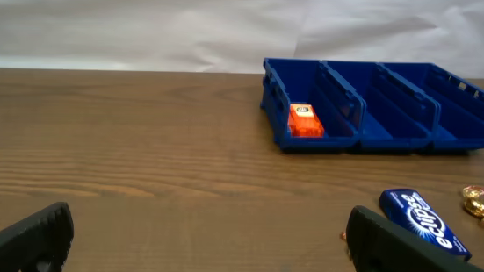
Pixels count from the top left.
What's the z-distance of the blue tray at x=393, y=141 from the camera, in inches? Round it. 15 inches from the camera.
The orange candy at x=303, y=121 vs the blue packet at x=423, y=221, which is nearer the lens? The blue packet is nearer the lens.
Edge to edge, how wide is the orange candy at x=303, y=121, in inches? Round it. It's about 2 inches across.
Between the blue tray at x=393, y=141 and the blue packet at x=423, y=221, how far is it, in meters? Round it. Roughly 0.13 meters.
